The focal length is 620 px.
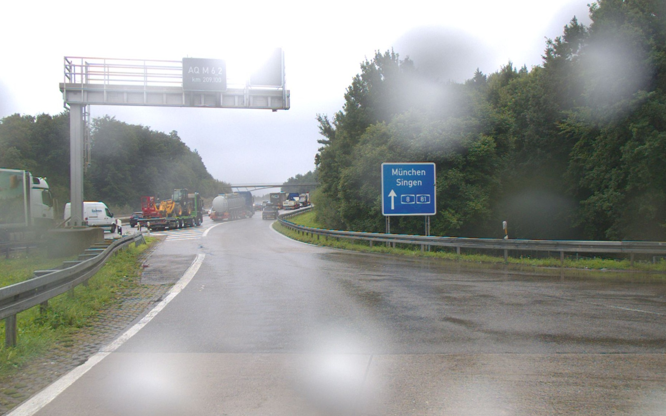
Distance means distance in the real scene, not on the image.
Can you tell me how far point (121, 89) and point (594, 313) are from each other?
20.4m

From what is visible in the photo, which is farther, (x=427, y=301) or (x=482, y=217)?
(x=482, y=217)

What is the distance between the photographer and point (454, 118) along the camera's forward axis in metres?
32.3

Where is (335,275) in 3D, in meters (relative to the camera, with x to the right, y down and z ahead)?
(0.06, 1.69, 16.13)

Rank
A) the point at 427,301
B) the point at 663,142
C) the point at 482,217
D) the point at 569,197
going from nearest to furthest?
the point at 427,301
the point at 663,142
the point at 482,217
the point at 569,197

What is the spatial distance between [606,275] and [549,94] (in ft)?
80.2

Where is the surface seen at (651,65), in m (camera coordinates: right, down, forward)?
(15.62, -6.66, 30.45)

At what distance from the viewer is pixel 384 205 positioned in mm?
28044

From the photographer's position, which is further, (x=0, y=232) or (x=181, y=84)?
(x=0, y=232)

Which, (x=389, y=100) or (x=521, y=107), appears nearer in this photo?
(x=389, y=100)

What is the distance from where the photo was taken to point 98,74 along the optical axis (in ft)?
82.7

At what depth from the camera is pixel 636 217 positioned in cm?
3136

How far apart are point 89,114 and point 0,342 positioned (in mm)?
19733

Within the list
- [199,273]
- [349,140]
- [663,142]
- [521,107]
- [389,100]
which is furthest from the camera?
[521,107]

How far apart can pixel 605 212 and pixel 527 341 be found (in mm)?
30875

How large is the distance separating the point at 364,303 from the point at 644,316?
14.5 ft

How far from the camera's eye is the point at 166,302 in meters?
10.7

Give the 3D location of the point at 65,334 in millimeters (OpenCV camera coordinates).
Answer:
(-3357, 1513, 7773)

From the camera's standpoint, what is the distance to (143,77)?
80.8 ft

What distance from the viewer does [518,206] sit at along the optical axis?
4283cm

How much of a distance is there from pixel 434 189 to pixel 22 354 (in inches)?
921

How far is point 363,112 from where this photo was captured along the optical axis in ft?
146

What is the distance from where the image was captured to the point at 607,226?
128 feet
